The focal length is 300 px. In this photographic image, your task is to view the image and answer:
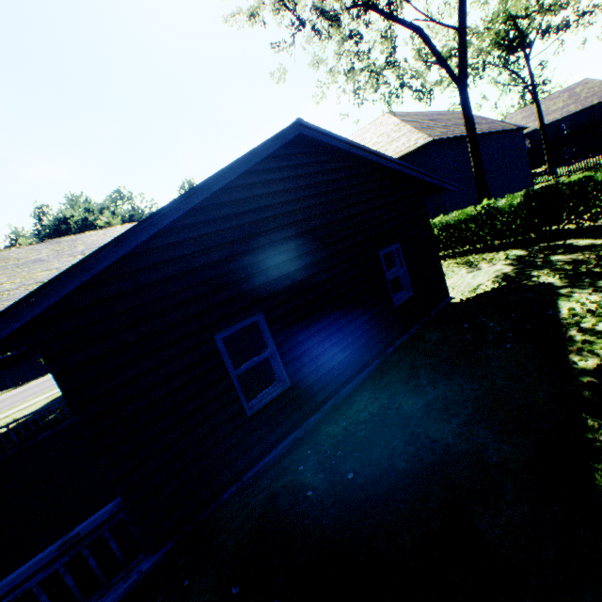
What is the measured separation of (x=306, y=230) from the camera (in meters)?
6.55

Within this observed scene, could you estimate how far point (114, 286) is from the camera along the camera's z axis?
427 centimetres

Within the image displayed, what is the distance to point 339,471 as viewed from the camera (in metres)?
4.25

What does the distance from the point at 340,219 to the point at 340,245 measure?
0.63 meters

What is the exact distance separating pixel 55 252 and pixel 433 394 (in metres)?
8.33

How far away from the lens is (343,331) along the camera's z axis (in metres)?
7.05

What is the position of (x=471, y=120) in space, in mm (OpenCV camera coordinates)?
(8313, -8771, 14656)

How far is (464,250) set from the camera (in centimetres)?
1415

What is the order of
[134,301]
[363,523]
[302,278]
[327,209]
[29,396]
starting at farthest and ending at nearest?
[29,396] → [327,209] → [302,278] → [134,301] → [363,523]

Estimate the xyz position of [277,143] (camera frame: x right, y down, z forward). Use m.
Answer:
(-0.44, -2.91, 5.57)

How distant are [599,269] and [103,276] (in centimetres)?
1053

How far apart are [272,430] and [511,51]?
4558cm

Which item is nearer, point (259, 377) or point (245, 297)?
point (245, 297)

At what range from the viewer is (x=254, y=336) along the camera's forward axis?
14.8 metres

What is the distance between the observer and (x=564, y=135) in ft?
152

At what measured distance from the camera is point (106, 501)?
610cm

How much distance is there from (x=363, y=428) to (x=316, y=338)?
2.20 meters

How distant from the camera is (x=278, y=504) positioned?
13.6 feet

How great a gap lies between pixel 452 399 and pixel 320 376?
2.64 meters

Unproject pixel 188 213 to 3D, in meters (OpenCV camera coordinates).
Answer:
(-1.86, -1.46, 4.99)

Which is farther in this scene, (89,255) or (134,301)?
(134,301)

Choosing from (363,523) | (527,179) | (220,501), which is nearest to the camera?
(363,523)

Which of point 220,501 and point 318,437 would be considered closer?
point 220,501
